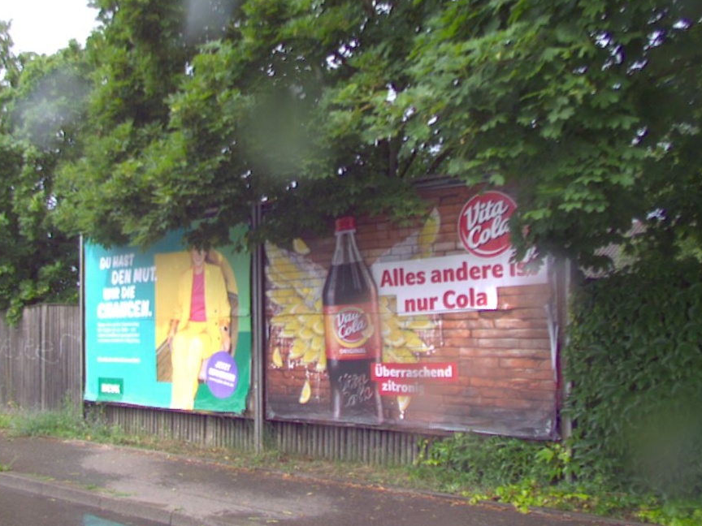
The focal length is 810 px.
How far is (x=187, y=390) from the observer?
1059cm

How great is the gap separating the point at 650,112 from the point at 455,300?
12.3ft

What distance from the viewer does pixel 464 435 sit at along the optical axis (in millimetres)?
8231

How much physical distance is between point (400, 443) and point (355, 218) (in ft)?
7.99

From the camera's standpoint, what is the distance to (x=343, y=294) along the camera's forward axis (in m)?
9.20

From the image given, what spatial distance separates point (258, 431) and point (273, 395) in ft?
2.02

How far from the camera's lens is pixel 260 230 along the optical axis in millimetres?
8576

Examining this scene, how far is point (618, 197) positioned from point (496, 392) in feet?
11.5

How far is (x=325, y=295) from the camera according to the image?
30.5 ft

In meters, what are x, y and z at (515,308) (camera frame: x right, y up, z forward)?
(1.52, -0.44, 8.02)

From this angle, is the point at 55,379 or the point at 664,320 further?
the point at 55,379

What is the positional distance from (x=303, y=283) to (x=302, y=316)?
38 centimetres

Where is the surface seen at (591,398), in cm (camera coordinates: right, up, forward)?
(207, -117, 749)

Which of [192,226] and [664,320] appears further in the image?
[192,226]

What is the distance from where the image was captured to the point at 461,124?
5151 mm

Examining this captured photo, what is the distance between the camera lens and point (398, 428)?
8719 millimetres

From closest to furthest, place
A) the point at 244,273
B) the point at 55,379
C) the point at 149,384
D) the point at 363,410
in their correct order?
the point at 363,410 < the point at 244,273 < the point at 149,384 < the point at 55,379

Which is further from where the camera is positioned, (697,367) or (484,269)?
(484,269)

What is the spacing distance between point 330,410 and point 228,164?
2.91 m

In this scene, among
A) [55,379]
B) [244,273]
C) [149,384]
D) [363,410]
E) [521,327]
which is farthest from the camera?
[55,379]

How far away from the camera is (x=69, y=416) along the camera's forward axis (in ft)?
37.0

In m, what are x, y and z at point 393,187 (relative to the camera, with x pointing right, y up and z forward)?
(0.39, 0.71, 8.17)

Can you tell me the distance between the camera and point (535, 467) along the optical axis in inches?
303
